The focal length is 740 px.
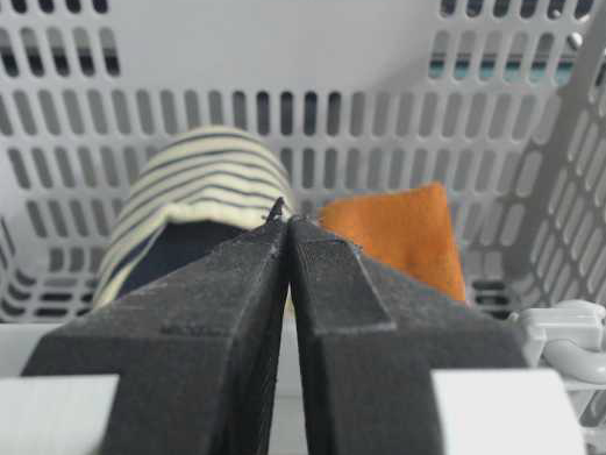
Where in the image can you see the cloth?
(403, 233)

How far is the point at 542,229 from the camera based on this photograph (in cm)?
54.1

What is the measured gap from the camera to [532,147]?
1.694ft

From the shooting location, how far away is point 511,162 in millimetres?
524

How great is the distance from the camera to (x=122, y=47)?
1.433 ft

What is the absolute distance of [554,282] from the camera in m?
0.512

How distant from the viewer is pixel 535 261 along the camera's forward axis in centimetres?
55.1

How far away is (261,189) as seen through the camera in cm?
42.4

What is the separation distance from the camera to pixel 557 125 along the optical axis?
1.646ft
